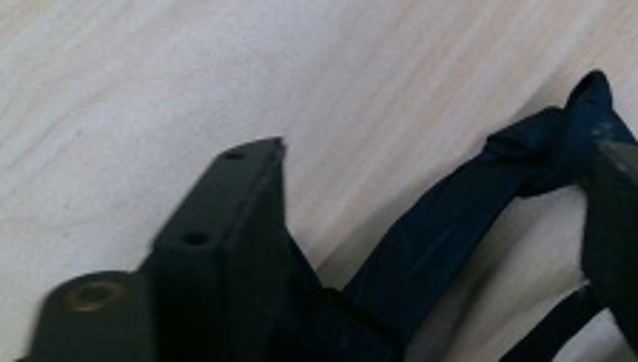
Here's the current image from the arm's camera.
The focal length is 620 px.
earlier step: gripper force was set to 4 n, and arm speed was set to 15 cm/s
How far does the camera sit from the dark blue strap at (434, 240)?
11 cm
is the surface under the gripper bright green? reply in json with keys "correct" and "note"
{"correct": false, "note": "the surface is a pale, light wood-grain color, not bright green"}
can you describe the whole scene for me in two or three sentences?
the camera looks at a pale surface with a wood-grain pattern. a dark navy strap or band of fabric runs across the right side, bunched or folded near its upper end. dark gripper fingers come in from the lower left and the right edge.
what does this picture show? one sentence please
a dark blue strap-like piece of fabric lies on a light wood-grain surface, with dark gripper fingers at the edges of the view.
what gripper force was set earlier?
4 n
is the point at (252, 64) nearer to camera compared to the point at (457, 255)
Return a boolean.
false
